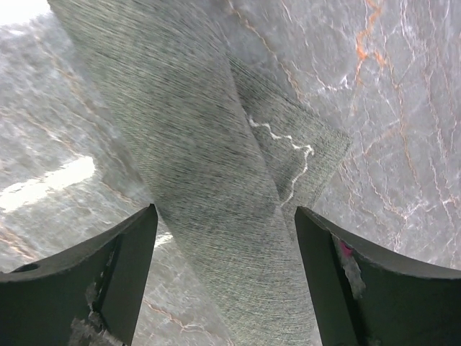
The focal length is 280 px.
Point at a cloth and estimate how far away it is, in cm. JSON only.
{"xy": [205, 125], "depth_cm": 13.5}
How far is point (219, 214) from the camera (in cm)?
15.8
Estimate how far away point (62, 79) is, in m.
0.14
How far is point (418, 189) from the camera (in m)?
0.24
